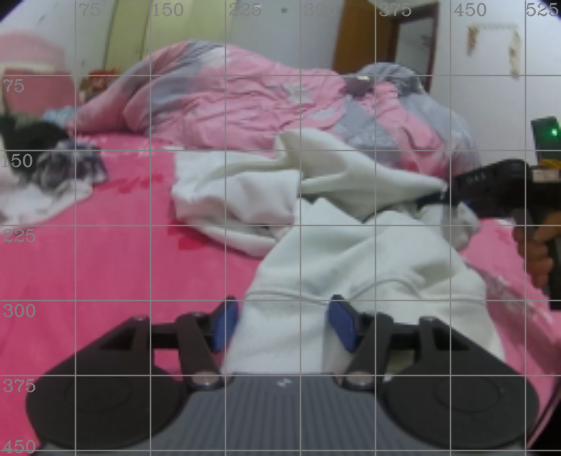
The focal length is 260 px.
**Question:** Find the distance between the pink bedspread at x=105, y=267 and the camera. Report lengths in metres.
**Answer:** Somewhere near 0.185 m.

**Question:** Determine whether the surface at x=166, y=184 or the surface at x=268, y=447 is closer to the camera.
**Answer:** The surface at x=268, y=447 is the nearer one.

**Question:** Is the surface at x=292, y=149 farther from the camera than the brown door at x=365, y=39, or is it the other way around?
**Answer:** I'd go with the brown door at x=365, y=39.

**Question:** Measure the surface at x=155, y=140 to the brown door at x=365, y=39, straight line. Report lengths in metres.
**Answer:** approx 2.367 m

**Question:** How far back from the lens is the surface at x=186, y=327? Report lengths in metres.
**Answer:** About 0.086 m.

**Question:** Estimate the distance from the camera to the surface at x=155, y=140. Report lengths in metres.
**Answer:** Depth: 0.676 m.

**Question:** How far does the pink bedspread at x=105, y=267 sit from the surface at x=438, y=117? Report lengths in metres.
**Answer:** About 0.886 m, straight-line.

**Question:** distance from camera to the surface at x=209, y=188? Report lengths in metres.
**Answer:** I'd say 0.253 m.

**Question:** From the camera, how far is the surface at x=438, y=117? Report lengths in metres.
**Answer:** 0.644 m or so.

